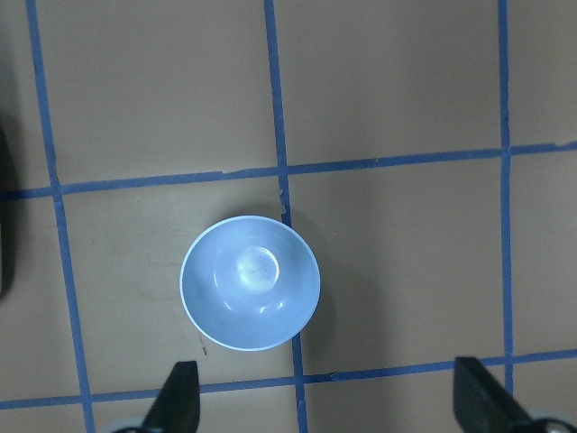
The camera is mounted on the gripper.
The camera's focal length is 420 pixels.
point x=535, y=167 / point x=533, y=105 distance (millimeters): 66
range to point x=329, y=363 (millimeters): 473
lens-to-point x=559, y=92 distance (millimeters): 440
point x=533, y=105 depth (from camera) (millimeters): 441
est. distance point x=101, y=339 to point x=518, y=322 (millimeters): 467
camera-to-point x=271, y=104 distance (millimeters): 436
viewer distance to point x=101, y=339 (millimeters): 462
